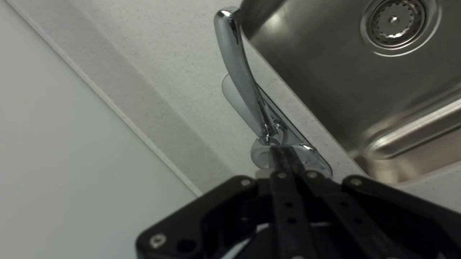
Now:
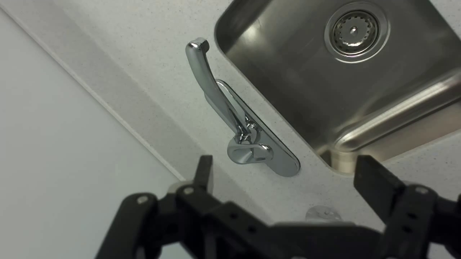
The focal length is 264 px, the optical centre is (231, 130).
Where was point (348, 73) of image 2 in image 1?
[385, 69]
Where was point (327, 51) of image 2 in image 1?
[363, 42]
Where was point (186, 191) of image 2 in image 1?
on the gripper
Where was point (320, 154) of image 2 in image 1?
[352, 161]
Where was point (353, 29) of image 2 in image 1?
[394, 18]
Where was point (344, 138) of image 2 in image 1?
[377, 143]
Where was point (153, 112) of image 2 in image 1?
[161, 109]
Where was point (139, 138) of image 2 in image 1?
[144, 138]
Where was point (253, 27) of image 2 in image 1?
[277, 15]
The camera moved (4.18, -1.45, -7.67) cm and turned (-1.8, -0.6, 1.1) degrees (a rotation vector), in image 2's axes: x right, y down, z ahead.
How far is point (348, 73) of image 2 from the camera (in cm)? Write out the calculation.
Same point in image 1: (385, 69)
Lens distortion: small
With the camera's turn undone = (385, 69) rotated by (1.8, 0.6, -1.1) degrees = (389, 57)
Shift in x = 389 - 348 = 41 px
Pixels from centre = 389 - 231 = 158 px
Depth = (focal length * move right - pixels from centre * move ahead) / shift = (264 * 4.18 - 158 * (-7.67)) / 41 = (1103.52 - (-1211.86)) / 41 = 2315.38 / 41 = 56.5 cm
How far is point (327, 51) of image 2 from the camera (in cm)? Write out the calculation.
Same point in image 1: (363, 42)
Lens distortion: small
With the camera's turn undone = (363, 42) rotated by (1.8, 0.6, -1.1) degrees = (366, 30)
Shift in x = 366 - 327 = 39 px
Pixels from centre = 366 - 231 = 135 px
Depth = (focal length * move right - pixels from centre * move ahead) / shift = (264 * 4.18 - 135 * (-7.67)) / 39 = (1103.52 - (-1035.45)) / 39 = 2138.97 / 39 = 54.8 cm
